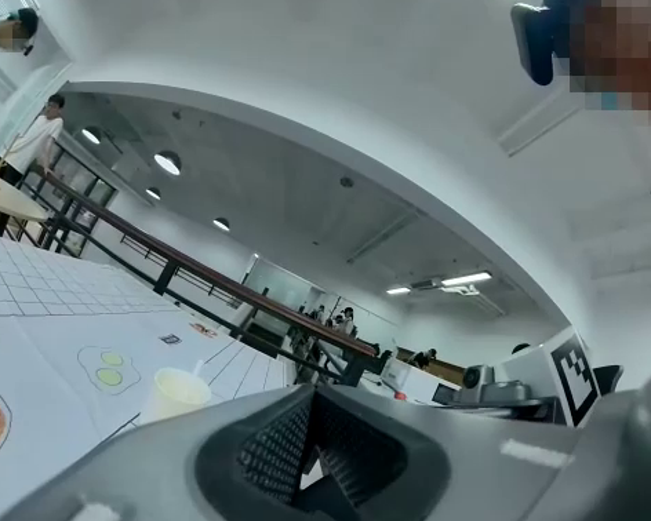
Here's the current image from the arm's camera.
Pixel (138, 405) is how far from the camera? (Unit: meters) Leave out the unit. 0.20
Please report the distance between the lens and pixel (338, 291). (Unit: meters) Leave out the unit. 5.91
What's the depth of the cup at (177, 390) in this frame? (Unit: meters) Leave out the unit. 0.21
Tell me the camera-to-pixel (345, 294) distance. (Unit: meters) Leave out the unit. 5.94
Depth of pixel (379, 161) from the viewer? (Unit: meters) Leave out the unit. 1.39
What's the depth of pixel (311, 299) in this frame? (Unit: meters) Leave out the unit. 5.91
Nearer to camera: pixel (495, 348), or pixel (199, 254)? pixel (495, 348)
